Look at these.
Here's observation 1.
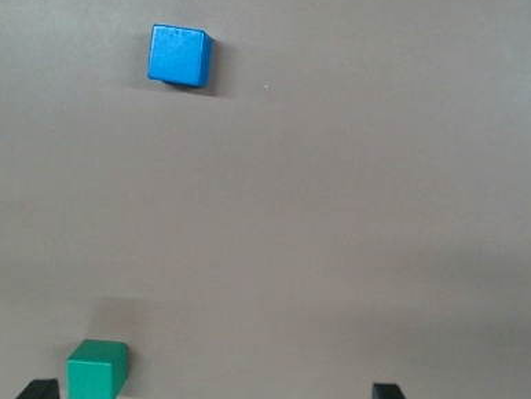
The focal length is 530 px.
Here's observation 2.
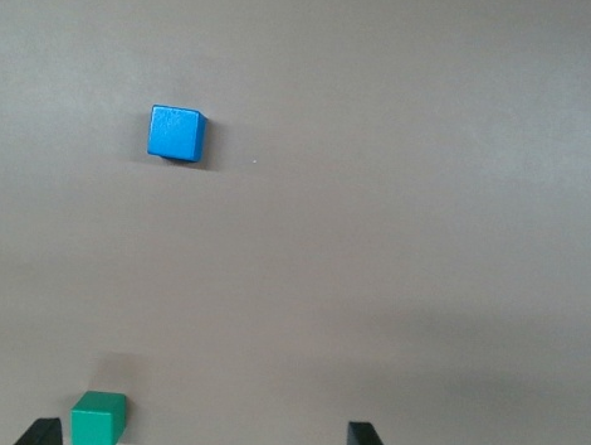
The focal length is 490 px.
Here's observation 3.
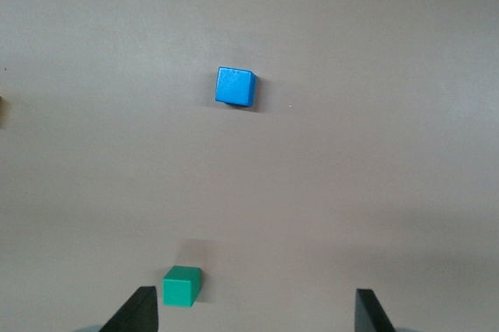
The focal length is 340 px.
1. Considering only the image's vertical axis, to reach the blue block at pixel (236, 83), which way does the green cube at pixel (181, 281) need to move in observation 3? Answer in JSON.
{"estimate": "up"}
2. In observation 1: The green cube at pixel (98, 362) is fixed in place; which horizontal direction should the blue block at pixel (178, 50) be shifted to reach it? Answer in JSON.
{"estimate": "left"}
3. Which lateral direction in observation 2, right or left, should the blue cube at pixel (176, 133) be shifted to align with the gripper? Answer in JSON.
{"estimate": "right"}
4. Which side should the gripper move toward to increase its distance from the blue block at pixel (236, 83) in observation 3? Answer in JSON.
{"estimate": "right"}
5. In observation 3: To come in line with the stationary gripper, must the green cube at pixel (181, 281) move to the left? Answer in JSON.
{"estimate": false}
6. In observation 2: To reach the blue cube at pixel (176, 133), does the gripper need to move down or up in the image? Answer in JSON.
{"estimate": "up"}
